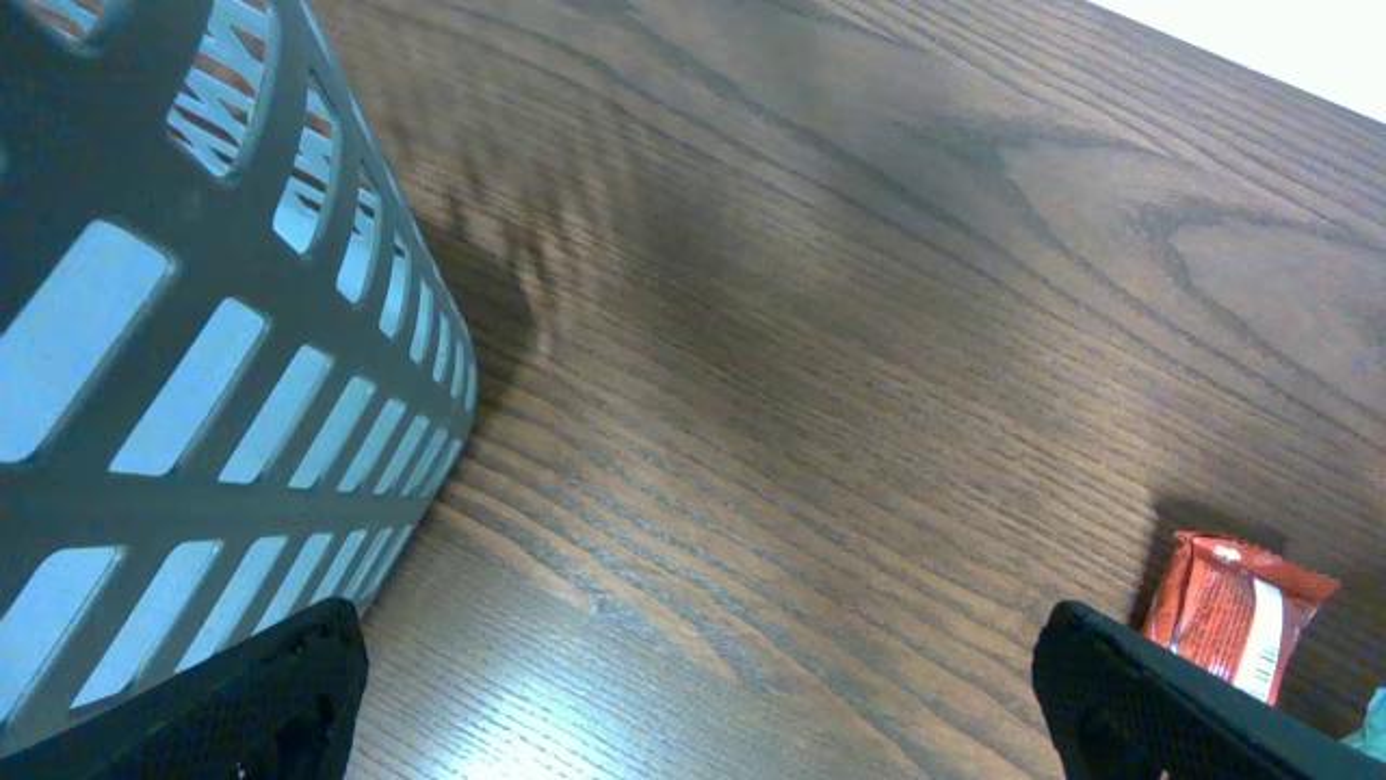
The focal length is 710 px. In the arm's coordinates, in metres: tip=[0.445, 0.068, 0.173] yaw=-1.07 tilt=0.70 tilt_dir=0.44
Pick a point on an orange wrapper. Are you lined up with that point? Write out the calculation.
Orange wrapper: at (1239, 599)
Where the gripper would land if it went straight down: (666, 594)
Error right in the picture ≈ 0.201 m
Error up in the picture ≈ 0.002 m
Picture right, in the arm's axes = (cos(yaw), sin(yaw)) = (cos(-1.07), sin(-1.07)) = (0.480, -0.877)
Picture up, in the arm's axes = (-sin(yaw), cos(yaw)) = (0.877, 0.480)
Move = error right × picture right + error up × picture up = 0.201 × (0.480, -0.877) + 0.002 × (0.877, 0.480) = (0.098, -0.175) m
Target = tip + move = (0.445, 0.068) + (0.098, -0.175) = (0.543, -0.107) m
Length of the move = √(0.098² + (-0.175)²) = 0.201 m
Lined up (within 0.02 m)? 0.201 ≥ 0.02, so no
